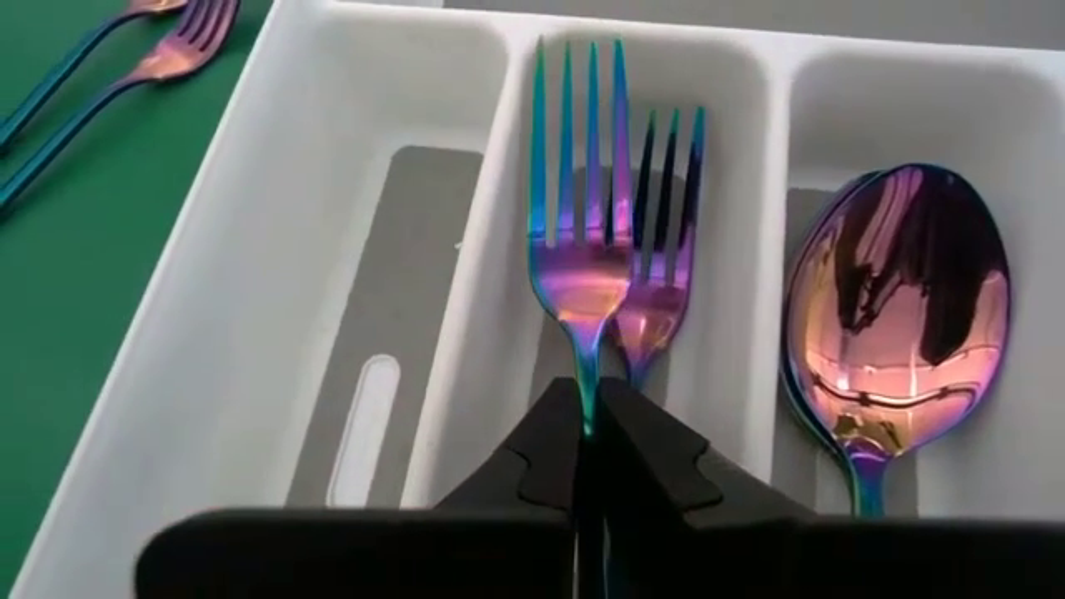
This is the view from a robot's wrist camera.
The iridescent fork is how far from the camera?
Close to 111 mm.
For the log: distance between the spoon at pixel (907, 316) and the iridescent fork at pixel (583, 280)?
roughly 71 mm
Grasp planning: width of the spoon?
Best guess: 60 mm.
